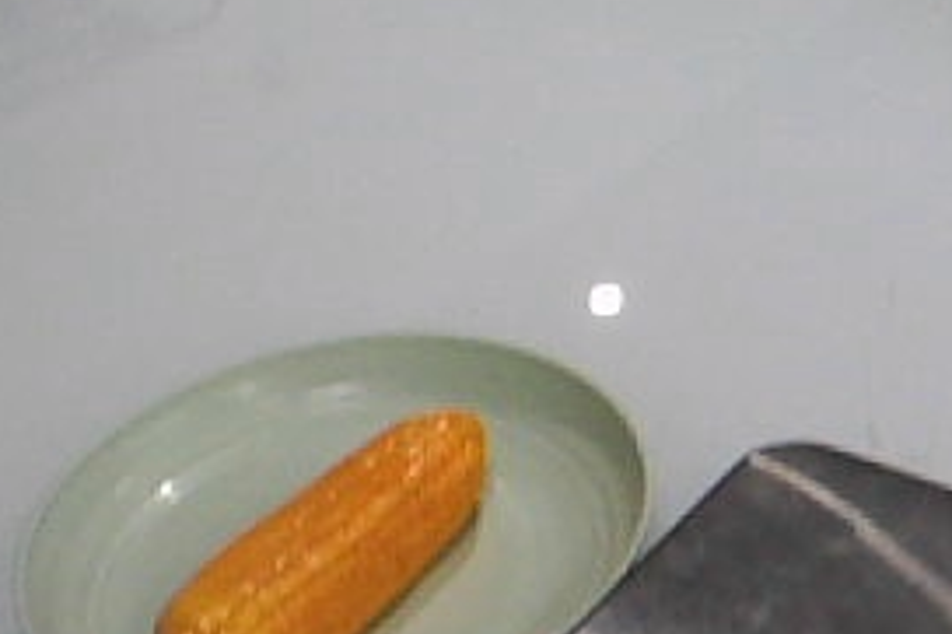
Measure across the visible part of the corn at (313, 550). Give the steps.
Physical size: about 4.2 cm
Endpoints: (276, 513), (378, 614)
Size in pixels = sqrt((378 - 276)^2 + (614 - 513)^2) = 144 px
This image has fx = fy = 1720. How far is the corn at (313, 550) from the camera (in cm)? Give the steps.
Depth = focal length * physical size / size in pixels = 1720 * 4.2 / 144 = 50.2 cm
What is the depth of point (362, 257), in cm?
73.4
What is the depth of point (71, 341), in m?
0.692
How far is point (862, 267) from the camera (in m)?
0.697
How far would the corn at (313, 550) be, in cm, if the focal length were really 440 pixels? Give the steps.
Depth = focal length * physical size / size in pixels = 440 * 4.2 / 144 = 12.8 cm
